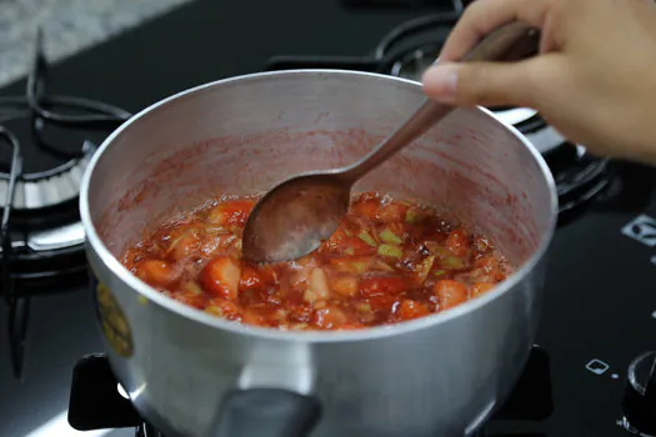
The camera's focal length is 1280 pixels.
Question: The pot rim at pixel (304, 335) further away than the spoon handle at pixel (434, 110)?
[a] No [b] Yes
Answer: [a] No

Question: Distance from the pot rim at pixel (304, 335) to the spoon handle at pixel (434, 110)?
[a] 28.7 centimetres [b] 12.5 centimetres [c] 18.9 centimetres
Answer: [b] 12.5 centimetres

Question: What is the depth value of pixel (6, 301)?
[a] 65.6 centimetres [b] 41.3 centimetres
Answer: [a] 65.6 centimetres

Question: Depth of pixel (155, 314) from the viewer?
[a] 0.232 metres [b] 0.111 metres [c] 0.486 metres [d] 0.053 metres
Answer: [c] 0.486 metres

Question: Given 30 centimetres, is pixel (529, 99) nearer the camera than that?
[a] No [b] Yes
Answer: [a] No

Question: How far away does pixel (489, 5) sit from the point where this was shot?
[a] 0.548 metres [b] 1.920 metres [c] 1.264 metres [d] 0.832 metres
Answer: [a] 0.548 metres

